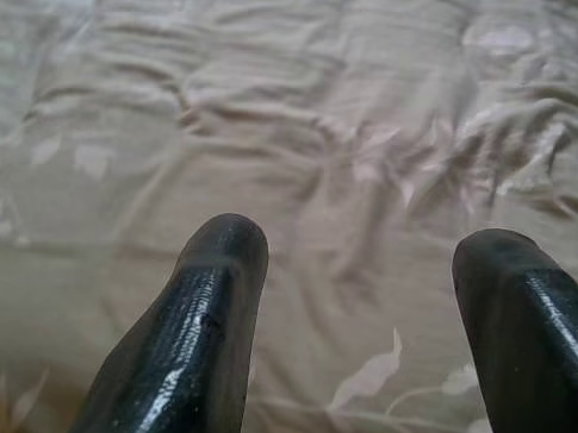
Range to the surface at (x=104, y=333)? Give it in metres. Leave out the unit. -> 0.344
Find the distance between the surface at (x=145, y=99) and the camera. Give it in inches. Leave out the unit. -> 18.5
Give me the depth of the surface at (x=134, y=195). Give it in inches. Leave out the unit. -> 16.0
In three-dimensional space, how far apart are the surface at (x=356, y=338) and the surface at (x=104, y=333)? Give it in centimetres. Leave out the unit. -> 17.7
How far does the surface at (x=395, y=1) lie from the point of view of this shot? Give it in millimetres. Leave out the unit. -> 566
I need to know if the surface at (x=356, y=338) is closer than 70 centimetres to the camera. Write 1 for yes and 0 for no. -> 1
